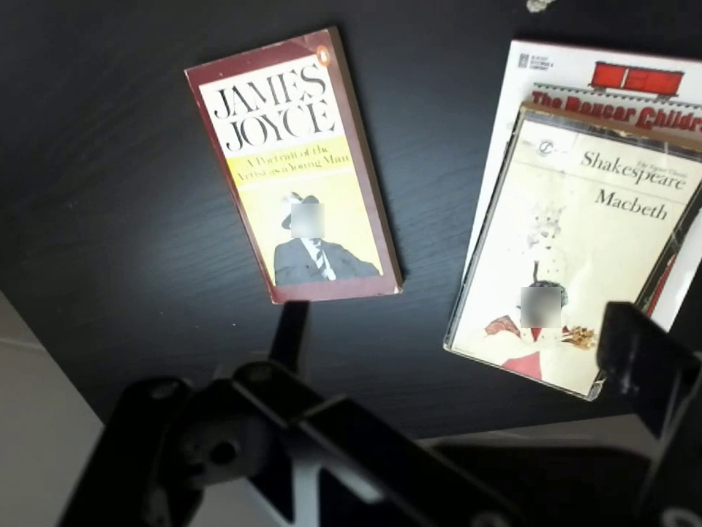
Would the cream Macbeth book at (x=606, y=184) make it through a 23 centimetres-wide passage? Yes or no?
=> yes
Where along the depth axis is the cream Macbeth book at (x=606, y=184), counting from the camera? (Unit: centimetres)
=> 29.8 centimetres
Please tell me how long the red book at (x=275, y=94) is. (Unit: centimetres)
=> 18.0 centimetres
